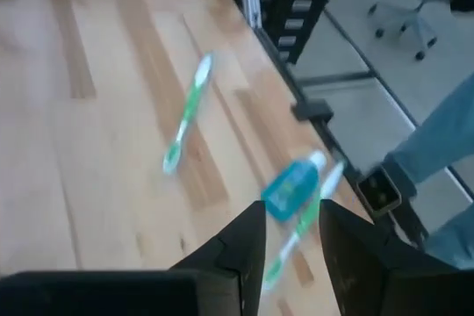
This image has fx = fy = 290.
Name the horizontal direction in the image that the white cap at 317,158 should be moved to align with the gripper.
A. right
B. left
Answer: B.
Would the small blue bottle be close enough for the gripper if its fingertips can move just 8 centimetres?
A. Yes
B. No
Answer: B.
